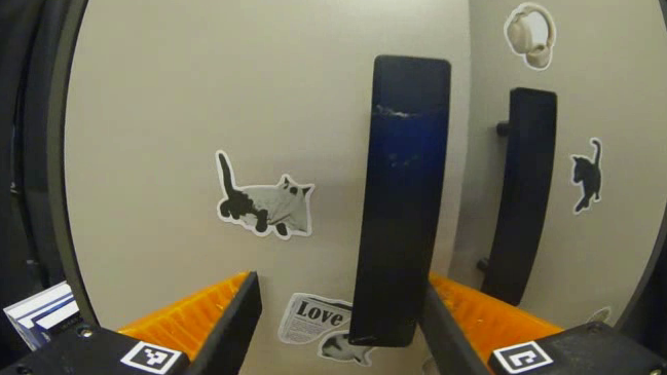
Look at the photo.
I need to know if pixel (356, 218) is closer than 9.8 cm to the camera. -> nope
For this image, determine the depth of pixel (367, 268). In cm, please. Leave out the unit. -> 13.0
Quick one: depth of pixel (278, 320) (cm)? Leave out the unit. -> 16.2
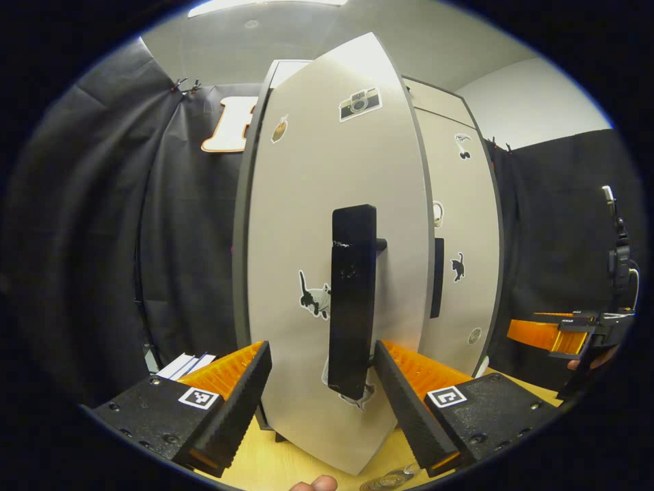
I need to know if pixel (340, 123) is closer than 8 cm to the camera. -> nope
For this image, determine the depth of pixel (289, 103). In cm, please. Leave out the unit. -> 26.1
Quick one: depth of pixel (377, 331) (cm)? Leave out the unit. -> 14.3
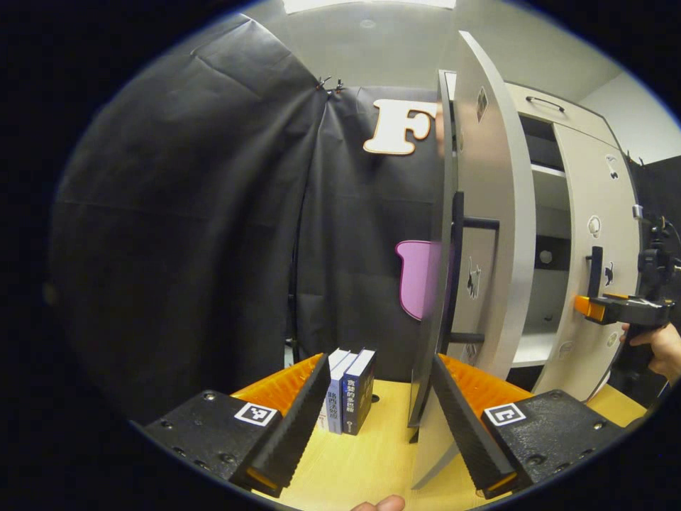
I need to know if pixel (529, 267) is closer than 7 cm to the camera. -> nope
For this image, determine the depth of pixel (241, 305). In cm, please. Leave out the unit. -> 57.8
Quick one: depth of pixel (332, 172) (cm)? Leave out the unit. -> 73.6
